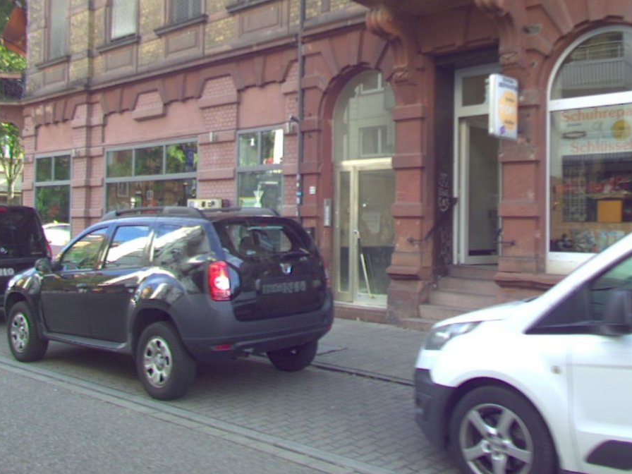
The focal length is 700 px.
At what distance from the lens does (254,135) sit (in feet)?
41.2

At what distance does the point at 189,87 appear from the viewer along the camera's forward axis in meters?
13.9

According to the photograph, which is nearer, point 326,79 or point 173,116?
point 326,79

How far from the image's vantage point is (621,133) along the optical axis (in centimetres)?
875

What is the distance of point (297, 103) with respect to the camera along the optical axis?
11.8 meters

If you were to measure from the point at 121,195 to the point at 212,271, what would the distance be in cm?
1123

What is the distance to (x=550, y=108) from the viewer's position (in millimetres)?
8815

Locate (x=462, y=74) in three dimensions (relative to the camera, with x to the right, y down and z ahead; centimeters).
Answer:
(219, -236, 1034)

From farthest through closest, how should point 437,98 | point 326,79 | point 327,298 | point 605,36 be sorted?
point 326,79
point 437,98
point 605,36
point 327,298

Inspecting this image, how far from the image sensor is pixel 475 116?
1018 centimetres

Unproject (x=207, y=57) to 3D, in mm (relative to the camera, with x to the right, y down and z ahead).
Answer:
(-2076, -3350, 13432)

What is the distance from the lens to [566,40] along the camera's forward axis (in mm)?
8480

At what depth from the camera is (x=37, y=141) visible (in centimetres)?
1830

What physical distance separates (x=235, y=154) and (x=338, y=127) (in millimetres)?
2245

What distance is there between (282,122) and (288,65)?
0.94 m

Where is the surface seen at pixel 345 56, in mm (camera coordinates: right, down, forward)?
(457, -2757, 10894)

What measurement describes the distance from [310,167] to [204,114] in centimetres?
321

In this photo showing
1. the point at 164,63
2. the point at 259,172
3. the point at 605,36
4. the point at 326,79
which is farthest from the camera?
the point at 164,63

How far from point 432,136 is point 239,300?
16.2 ft

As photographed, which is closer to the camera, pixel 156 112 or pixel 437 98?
pixel 437 98

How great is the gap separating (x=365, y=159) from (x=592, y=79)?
4732 mm

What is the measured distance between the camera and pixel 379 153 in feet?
40.9

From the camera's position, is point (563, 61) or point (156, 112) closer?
point (563, 61)
